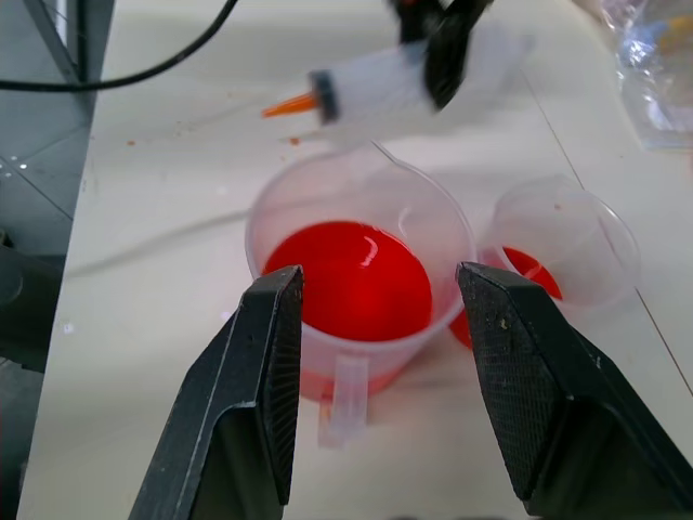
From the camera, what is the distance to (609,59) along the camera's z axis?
18.08 inches

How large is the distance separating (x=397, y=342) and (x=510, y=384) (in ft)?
0.26

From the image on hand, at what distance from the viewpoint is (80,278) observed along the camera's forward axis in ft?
0.83

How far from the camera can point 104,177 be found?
0.953 ft

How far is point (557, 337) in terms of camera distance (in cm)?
6.5

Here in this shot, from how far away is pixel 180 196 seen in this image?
291mm

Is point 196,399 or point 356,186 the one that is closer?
point 196,399

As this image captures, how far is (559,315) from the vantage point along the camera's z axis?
0.226ft

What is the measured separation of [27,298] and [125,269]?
195 millimetres

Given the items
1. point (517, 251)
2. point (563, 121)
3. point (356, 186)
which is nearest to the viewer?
point (356, 186)

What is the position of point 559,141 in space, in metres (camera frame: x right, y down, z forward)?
(0.196, -0.105, 0.383)

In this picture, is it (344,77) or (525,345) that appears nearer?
(525,345)

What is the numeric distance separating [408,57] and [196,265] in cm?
18.3

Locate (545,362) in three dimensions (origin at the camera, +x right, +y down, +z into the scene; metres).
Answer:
(0.029, 0.015, 0.061)

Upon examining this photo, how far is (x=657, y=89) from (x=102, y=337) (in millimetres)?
537

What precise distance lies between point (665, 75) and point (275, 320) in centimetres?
53.6

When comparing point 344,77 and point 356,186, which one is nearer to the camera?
point 356,186

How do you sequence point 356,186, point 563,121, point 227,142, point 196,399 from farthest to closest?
point 563,121 → point 227,142 → point 356,186 → point 196,399

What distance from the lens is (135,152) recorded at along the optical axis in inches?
11.98

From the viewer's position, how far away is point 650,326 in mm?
294

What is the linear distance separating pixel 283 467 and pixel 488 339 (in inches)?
1.73

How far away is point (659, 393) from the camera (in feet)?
0.89

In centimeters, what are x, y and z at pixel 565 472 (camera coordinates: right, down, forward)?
(3.3, 3.1, 6.2)
